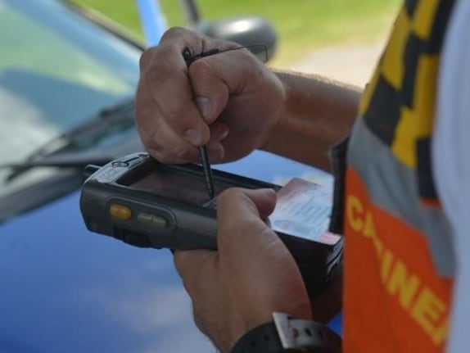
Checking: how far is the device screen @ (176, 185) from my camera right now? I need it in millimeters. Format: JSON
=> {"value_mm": 1092}
